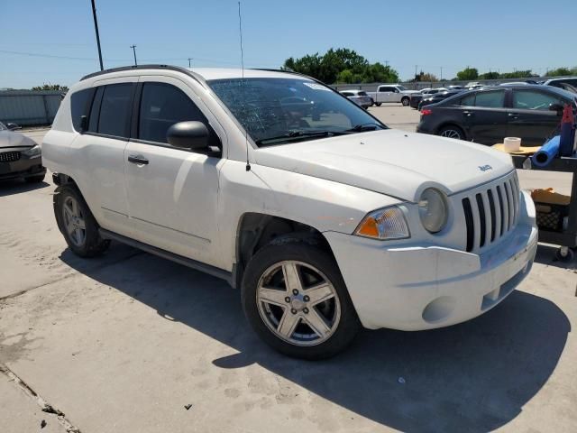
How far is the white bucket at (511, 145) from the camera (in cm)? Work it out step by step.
Edges: (503, 144), (520, 144)
Real size ~ 16.9 cm
Size in the image = 520 - 503 = 17 px
Focal length ~ 490 px
Depth = focal length * real size / size in the image = 490 * 16.9 / 17 = 487.1 cm
